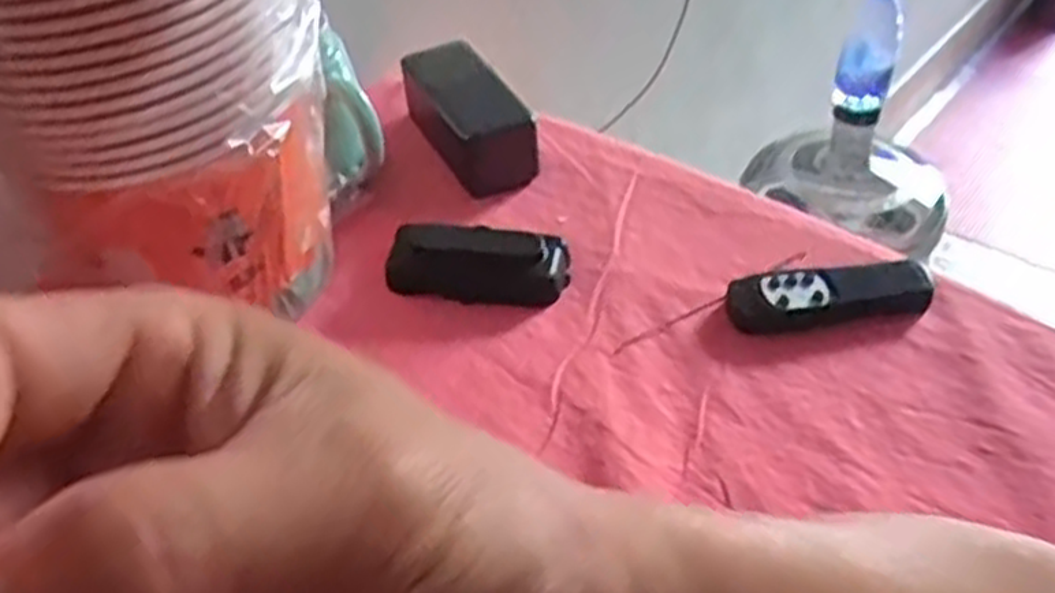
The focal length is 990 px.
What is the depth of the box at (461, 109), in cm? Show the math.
Opposite edges: (418, 51), (522, 186)
Actual span across the line of sight ≈ 11.9 cm
Span in pixels = √((522 − 418)² + (186 − 51)²) = 170 px
Depth = focal length × actual span ÷ span in pixels = 990 × 11.9 ÷ 170 = 69.3 cm
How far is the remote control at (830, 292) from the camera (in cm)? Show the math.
Opposite edges: (726, 310), (933, 282)
Actual span across the line of sight ≈ 11.8 cm
Span in pixels = √((933 − 726)² + (310 − 282)²) = 209 px
Depth = focal length × actual span ÷ span in pixels = 990 × 11.8 ÷ 209 = 55.9 cm
